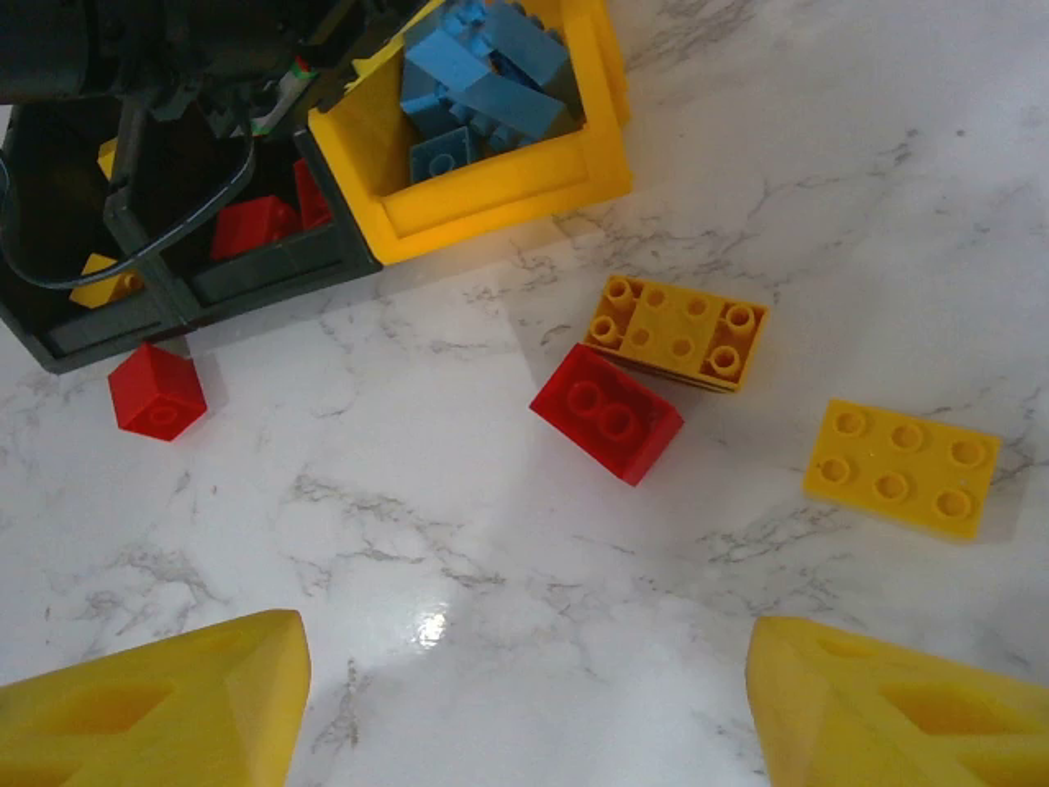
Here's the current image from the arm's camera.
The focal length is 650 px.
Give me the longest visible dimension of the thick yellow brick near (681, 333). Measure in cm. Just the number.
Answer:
6.2
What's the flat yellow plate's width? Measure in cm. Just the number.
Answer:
3.1
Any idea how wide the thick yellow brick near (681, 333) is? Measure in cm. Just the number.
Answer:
3.4
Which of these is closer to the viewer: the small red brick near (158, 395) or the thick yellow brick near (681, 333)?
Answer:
thick yellow brick
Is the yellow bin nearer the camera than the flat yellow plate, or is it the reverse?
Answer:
flat yellow plate
